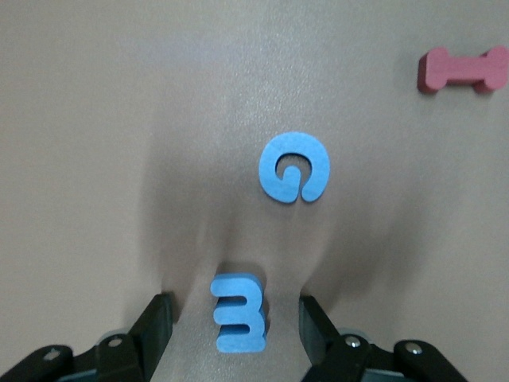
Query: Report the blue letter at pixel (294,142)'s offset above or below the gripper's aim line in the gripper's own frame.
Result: It's 84mm up.
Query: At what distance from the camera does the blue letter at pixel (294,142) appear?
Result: About 134mm from the camera.
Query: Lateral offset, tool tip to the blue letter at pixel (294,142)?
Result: 27mm right to line up with the blue letter at pixel (294,142).
